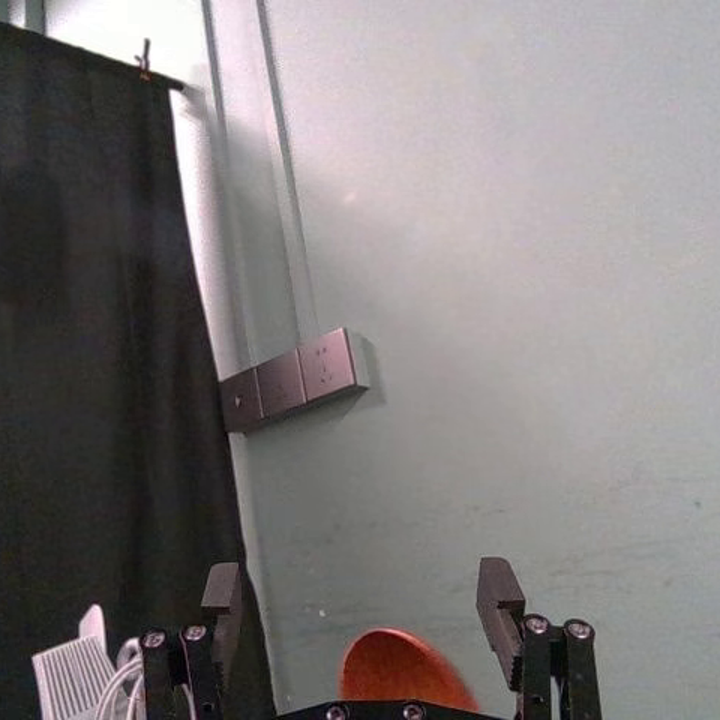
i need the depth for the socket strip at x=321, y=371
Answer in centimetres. Roughly 83.2 cm.
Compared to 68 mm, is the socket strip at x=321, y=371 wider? yep
